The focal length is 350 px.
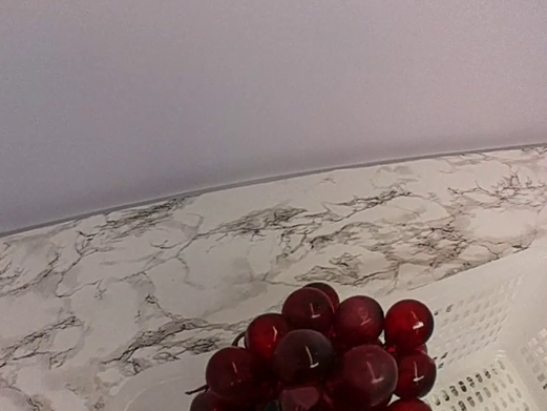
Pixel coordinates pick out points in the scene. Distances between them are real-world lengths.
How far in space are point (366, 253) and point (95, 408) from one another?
1.011 ft

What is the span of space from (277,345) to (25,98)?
407 mm

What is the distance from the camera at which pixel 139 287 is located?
34.4 cm

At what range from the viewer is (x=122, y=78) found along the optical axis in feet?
1.17

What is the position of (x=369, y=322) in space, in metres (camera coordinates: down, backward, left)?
(0.042, -0.120, -0.035)

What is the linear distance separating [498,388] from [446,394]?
0.175ft

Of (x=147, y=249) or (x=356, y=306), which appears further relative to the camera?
(x=147, y=249)

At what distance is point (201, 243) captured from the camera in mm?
387

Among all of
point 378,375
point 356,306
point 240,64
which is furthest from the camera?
point 240,64

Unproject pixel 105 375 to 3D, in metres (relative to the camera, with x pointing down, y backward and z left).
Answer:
(0.150, -0.269, 0.153)

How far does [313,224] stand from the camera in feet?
1.32

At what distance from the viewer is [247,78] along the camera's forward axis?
1.291 feet

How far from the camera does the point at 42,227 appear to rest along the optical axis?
417 millimetres

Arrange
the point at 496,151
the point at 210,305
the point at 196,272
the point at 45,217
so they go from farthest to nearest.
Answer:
the point at 496,151 → the point at 45,217 → the point at 196,272 → the point at 210,305

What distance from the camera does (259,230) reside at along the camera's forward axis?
39.8 cm

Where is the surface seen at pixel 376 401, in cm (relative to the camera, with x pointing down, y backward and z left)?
(5.8, -9.2, -3.1)

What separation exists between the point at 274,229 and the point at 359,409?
308 millimetres

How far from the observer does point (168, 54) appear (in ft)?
1.16

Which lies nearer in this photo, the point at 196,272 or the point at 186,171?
the point at 196,272

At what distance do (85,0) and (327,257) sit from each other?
374 millimetres

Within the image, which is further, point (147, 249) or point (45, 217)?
point (45, 217)

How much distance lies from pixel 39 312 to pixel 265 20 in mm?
402

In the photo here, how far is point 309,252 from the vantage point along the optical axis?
370 mm
